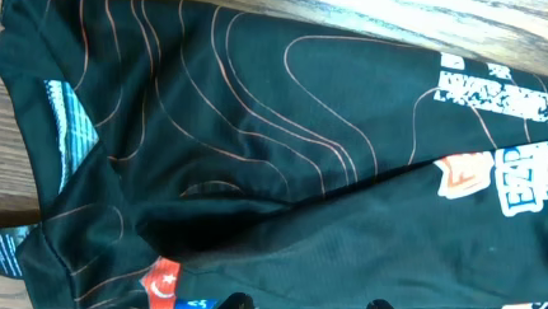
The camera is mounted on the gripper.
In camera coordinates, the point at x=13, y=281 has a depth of 21.8 cm.
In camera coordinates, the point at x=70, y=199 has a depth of 18.4 cm.
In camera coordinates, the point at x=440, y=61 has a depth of 15.3 cm.
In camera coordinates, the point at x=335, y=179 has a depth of 18.0 cm.
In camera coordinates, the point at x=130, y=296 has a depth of 20.8 cm.
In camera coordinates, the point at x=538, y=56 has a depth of 16.6 cm.
